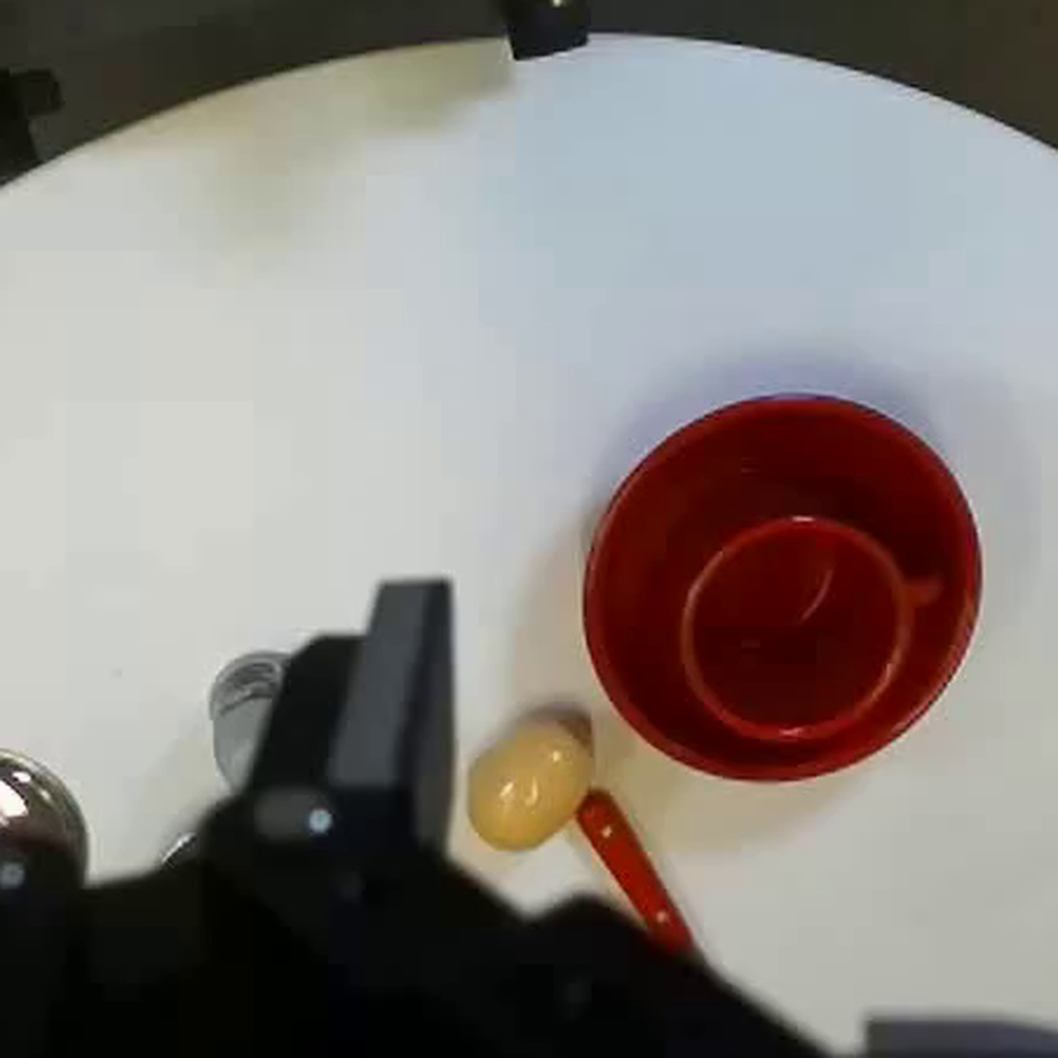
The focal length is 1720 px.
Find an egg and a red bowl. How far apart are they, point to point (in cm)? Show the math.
Egg: pixel (529, 784), depth ≈ 69.3 cm
Red bowl: pixel (653, 552), depth ≈ 66.3 cm
Difference across the image ≈ 10.7 cm
Depth difference = 69.3 − 66.3 = 3.0 cm
Distance = √(difference across the image² + depth difference²) = √(10.7² + 3.0²) = 11.1 cm
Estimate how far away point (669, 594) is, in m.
0.664
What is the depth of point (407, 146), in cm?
67.1
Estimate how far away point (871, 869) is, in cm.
77.9
